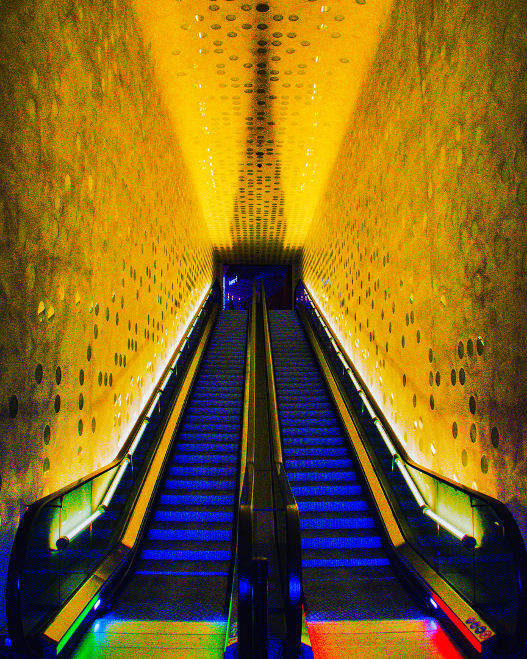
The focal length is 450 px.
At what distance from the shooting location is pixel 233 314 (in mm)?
12742

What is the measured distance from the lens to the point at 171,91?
6.04 m

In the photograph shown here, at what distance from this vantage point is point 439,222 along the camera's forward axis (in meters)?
3.53

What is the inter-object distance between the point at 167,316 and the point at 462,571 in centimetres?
524

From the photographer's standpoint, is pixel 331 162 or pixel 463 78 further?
pixel 331 162

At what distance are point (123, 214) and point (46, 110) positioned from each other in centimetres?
174

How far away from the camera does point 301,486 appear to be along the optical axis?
4.72 metres

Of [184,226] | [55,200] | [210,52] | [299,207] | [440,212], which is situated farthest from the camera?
[299,207]

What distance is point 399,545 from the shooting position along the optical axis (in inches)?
144

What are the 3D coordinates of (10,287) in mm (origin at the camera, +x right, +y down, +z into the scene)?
(-1329, -220, 2355)

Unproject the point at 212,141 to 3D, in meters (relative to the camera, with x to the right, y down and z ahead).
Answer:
(-0.85, -3.14, 7.47)

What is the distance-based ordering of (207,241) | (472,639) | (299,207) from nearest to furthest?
1. (472,639)
2. (299,207)
3. (207,241)

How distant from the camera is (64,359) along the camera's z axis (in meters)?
3.04

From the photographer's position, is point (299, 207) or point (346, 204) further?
point (299, 207)

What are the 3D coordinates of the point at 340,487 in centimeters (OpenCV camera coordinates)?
(80, 165, 468)

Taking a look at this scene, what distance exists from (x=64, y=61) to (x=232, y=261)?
13476mm

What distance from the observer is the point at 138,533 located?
381cm

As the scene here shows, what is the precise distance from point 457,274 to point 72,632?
10.9ft

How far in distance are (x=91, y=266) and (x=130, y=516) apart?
2168 millimetres

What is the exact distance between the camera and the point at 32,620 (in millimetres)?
2221

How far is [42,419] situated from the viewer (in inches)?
106

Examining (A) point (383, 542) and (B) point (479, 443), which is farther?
(A) point (383, 542)

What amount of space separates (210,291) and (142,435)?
8.39 metres
